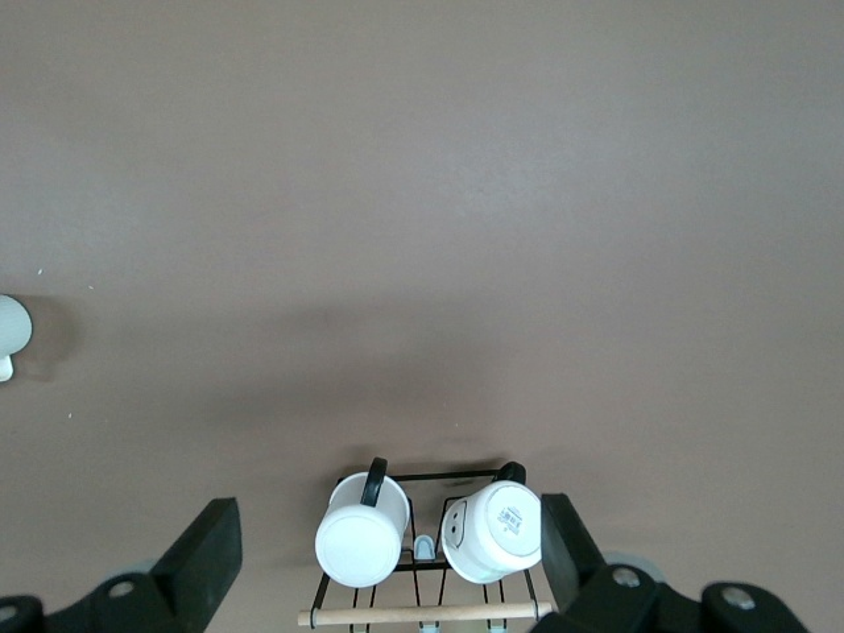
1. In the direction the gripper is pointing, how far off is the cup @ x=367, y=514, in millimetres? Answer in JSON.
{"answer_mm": 321}
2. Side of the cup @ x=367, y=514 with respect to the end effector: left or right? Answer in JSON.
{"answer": "left"}
